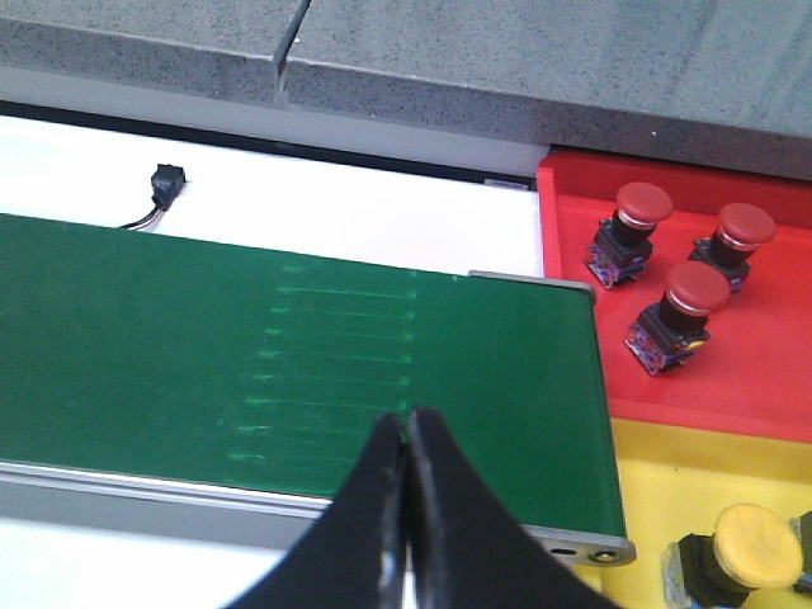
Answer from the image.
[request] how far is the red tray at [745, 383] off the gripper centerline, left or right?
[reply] 227 millimetres to the right
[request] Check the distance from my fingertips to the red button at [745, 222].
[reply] 388 millimetres
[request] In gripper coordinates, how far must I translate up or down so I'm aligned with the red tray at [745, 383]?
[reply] 138 millimetres down
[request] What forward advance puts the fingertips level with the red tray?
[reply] 281 millimetres
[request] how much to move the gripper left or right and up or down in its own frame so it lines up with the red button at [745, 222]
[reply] 224 millimetres to the right / 35 millimetres down
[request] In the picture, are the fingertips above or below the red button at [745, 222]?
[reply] below
